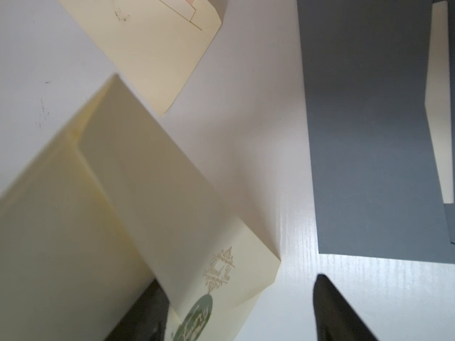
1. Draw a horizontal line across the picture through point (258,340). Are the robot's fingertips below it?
no
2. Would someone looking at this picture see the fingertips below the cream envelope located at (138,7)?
yes
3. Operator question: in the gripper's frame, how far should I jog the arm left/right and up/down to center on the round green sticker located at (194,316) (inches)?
0.9 inches to the left, 1.3 inches down
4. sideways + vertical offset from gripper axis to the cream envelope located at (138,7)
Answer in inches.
4.4 inches to the left, 4.0 inches up
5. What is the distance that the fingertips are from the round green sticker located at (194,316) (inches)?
1.6 inches
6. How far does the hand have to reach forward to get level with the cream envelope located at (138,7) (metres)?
0.241 metres
